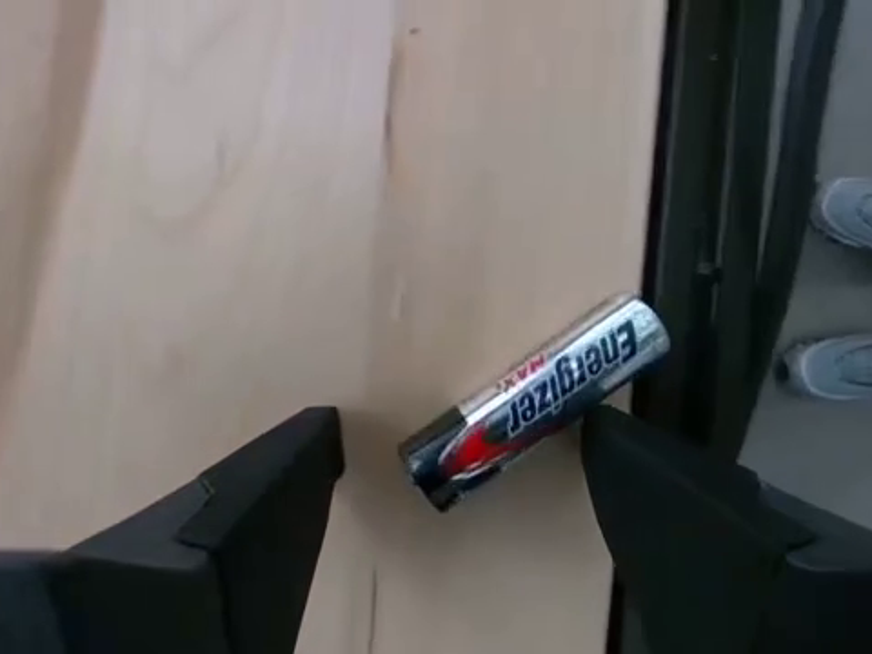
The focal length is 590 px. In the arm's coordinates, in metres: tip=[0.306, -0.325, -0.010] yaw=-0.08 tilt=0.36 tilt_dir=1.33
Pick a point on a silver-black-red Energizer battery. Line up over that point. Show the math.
Silver-black-red Energizer battery: pixel (535, 400)
Where the gripper would land: (466, 434)
Error right in the picture ~ 0.010 m
Error up in the picture ~ 0.007 m
Picture right, in the arm's axes = (cos(yaw), sin(yaw)) = (cos(-0.08), sin(-0.08)) = (0.997, -0.080)
Picture up, in the arm's axes = (-sin(yaw), cos(yaw)) = (0.080, 0.997)
Move = error right * picture right + error up * picture up = 0.010 * (0.997, -0.080) + 0.007 * (0.080, 0.997) = (0.011, 0.006) m
Goal = tip + move = (0.306, -0.325) + (0.011, 0.006) = (0.317, -0.319) m
Length of the move = sqrt(0.011**2 + 0.006**2) = 0.013 m
Lined up already (within 0.02 m)? 0.013 < 0.02, so yes
